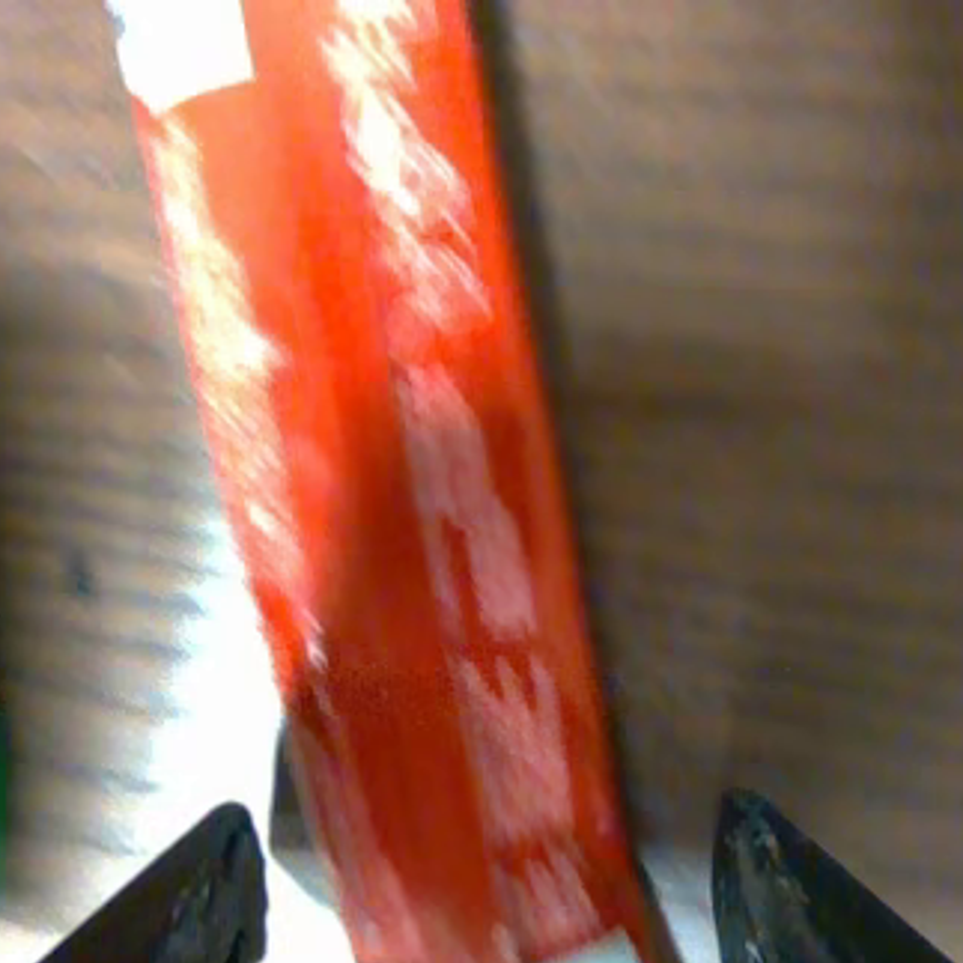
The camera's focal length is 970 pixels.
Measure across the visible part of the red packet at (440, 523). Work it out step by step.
Actual size ≈ 2.8 cm
Edges: (246, 561), (562, 500)
Apparent size = √((562 − 246)² + (561 − 500)²) = 322 px
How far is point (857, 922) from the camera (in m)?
0.068
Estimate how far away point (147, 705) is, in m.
0.100
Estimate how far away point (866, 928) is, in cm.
6.7
